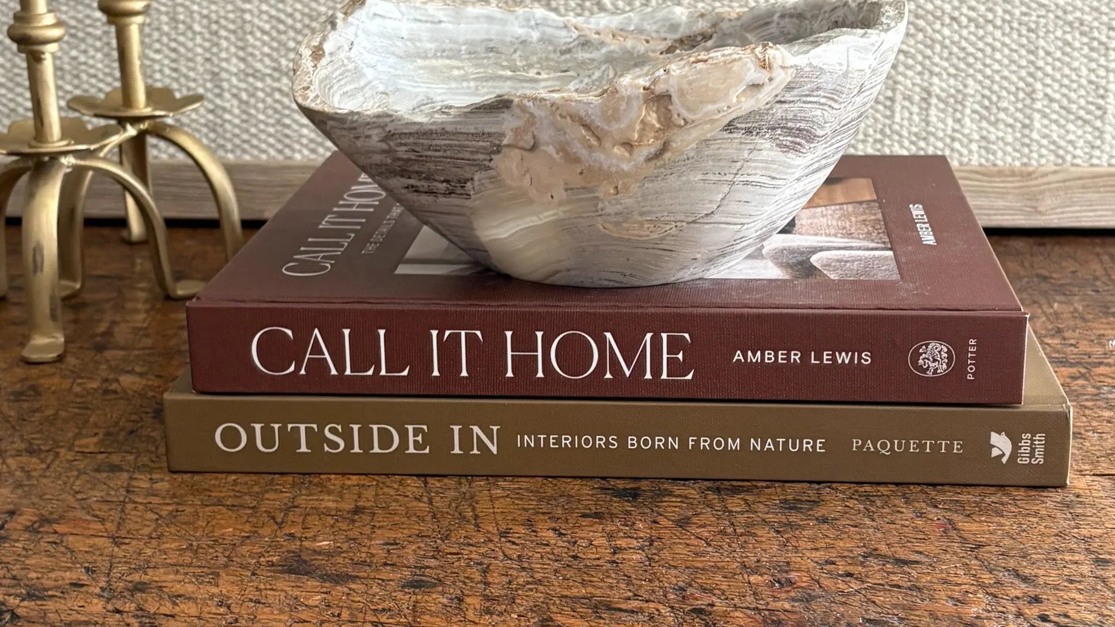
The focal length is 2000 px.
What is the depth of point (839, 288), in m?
0.655
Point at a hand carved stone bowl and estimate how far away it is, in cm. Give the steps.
Pixel: (596, 124)
Endpoints: (317, 124), (859, 119)
Size in pixels = sqrt((859 - 317)**2 + (124 - 119)**2) = 542 px
Real size ~ 17.2 cm
Distance = focal length * real size / size in pixels = 2000 * 17.2 / 542 = 63.5 cm
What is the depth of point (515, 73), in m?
0.751
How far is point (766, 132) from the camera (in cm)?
62.1
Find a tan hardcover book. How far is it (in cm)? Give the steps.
Pixel: (632, 437)
Endpoints: (166, 431), (1067, 437)
Size in pixels = sqrt((1067 - 166)**2 + (437 - 431)**2) = 901 px
Real size ~ 29.1 cm
Distance = focal length * real size / size in pixels = 2000 * 29.1 / 901 = 64.6 cm
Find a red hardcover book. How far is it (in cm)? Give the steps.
Pixel: (666, 340)
Endpoints: (187, 315), (1013, 303)
Size in pixels = sqrt((1013 - 187)**2 + (315 - 303)**2) = 826 px
Real size ~ 26.8 cm
Distance = focal length * real size / size in pixels = 2000 * 26.8 / 826 = 64.9 cm
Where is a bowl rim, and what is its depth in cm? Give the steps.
Pixel: (505, 99)
Endpoints: (291, 74), (903, 10)
Size in pixels = sqrt((903 - 291)**2 + (74 - 10)**2) = 615 px
Real size ~ 20.4 cm
Distance = focal length * real size / size in pixels = 2000 * 20.4 / 615 = 66.3 cm
